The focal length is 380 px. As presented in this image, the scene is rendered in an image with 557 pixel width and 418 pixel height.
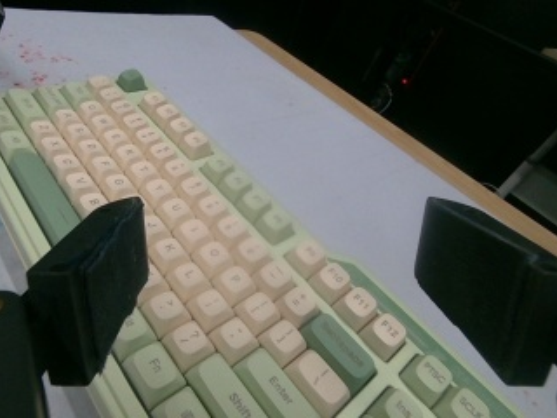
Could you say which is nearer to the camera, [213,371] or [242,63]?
[213,371]

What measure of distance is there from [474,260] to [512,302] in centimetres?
1.2

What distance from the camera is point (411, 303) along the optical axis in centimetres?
26.8

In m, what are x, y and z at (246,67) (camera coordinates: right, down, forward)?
(-0.042, -0.183, 0.486)

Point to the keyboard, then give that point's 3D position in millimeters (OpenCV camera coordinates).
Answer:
(145,157), at (-87, -34, 241)

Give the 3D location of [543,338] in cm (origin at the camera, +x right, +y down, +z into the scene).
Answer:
(4.8, 2.4, 7.2)

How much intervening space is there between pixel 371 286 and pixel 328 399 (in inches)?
2.95

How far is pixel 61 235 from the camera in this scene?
179 mm

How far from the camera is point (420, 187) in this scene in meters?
0.395

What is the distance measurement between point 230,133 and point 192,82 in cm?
9.7

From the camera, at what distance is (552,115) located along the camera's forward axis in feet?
4.579

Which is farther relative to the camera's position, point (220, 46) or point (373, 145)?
point (220, 46)

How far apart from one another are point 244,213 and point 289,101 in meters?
0.254

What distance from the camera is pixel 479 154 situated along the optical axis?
162.9 cm

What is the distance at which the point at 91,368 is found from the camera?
67mm

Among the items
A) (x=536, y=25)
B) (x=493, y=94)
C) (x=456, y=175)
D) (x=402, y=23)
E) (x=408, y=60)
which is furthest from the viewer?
(x=408, y=60)

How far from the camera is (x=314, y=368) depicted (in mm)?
170

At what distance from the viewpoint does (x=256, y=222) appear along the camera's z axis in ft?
0.748
